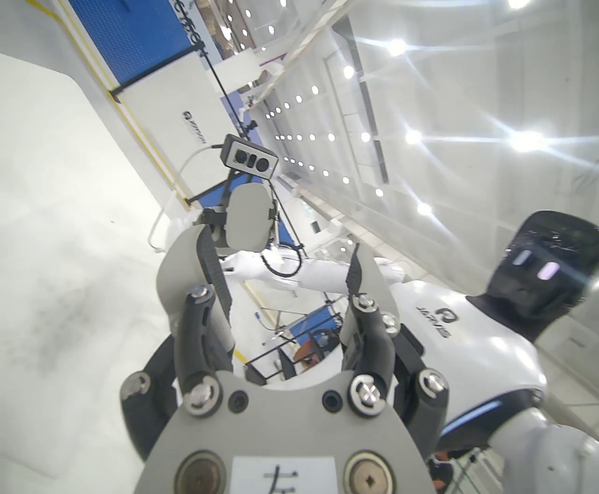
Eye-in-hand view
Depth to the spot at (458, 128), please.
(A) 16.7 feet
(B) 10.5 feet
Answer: (B) 10.5 feet
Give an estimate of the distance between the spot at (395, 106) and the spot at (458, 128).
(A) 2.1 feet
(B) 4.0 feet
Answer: (B) 4.0 feet
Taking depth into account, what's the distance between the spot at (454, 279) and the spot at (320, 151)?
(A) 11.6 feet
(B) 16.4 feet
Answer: (B) 16.4 feet
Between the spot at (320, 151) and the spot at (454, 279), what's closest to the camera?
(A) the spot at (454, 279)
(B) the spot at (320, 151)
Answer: (A) the spot at (454, 279)
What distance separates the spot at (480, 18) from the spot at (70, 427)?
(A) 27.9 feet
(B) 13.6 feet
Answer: (B) 13.6 feet
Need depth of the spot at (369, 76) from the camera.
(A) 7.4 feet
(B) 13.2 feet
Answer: (B) 13.2 feet
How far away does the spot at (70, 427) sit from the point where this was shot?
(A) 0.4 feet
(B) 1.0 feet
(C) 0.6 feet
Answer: (C) 0.6 feet
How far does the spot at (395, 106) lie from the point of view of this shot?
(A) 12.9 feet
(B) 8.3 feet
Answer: (A) 12.9 feet
